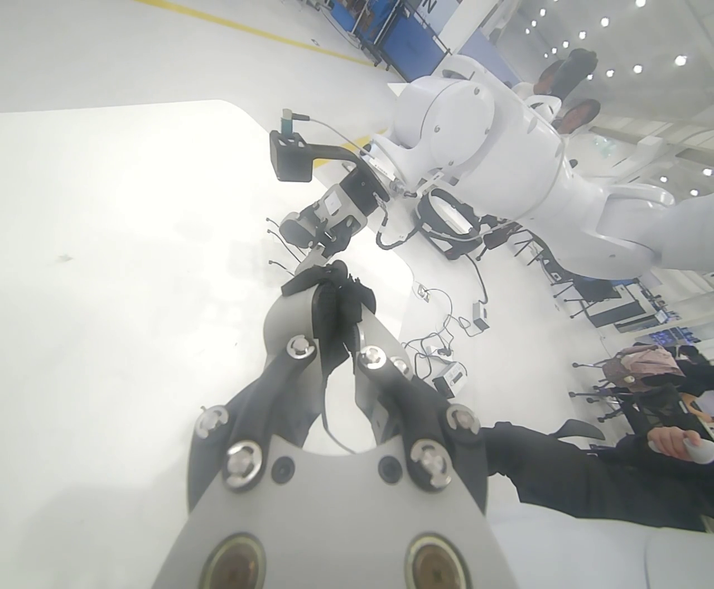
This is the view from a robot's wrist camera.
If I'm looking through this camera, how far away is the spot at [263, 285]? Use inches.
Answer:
14.9 in
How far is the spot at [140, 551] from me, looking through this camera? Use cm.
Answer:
19.3 cm
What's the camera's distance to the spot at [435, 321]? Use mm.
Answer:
1893 mm
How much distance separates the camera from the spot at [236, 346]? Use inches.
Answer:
12.2 in
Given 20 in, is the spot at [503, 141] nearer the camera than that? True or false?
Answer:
True
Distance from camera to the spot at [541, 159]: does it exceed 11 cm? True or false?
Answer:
True
